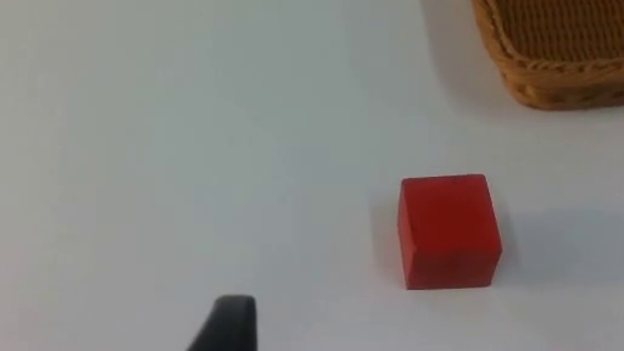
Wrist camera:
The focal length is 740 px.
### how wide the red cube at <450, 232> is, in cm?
approximately 5.7 centimetres

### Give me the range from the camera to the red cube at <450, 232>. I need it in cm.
approximately 41.0 centimetres

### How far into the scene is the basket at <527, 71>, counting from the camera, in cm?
approximately 45.9 centimetres

